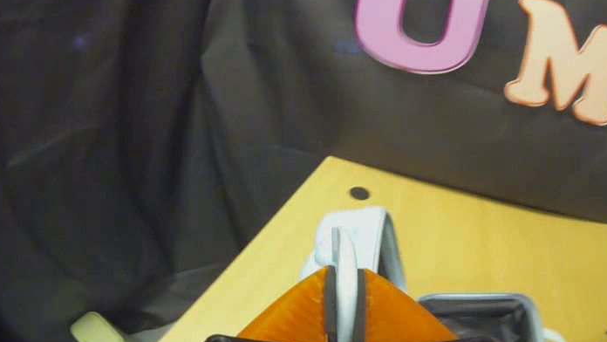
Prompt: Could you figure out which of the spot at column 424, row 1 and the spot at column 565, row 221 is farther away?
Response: the spot at column 565, row 221

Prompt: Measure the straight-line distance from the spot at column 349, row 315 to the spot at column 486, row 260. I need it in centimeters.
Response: 52 centimeters

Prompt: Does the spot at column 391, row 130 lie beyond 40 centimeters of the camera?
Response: yep

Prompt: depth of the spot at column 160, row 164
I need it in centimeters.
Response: 70 centimeters

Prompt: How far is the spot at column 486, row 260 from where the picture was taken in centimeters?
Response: 46 centimeters

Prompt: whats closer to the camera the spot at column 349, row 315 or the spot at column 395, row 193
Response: the spot at column 349, row 315

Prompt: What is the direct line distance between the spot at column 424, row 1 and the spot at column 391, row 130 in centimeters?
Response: 36 centimeters

